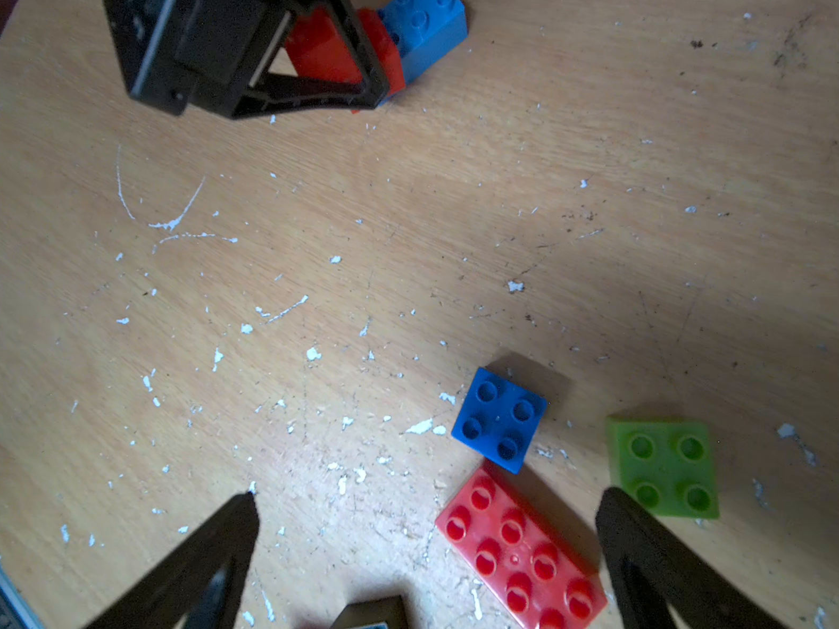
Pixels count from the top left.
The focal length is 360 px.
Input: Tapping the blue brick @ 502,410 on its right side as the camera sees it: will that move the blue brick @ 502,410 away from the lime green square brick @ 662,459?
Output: yes
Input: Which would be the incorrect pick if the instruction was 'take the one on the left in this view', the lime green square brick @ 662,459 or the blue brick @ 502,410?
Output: the lime green square brick
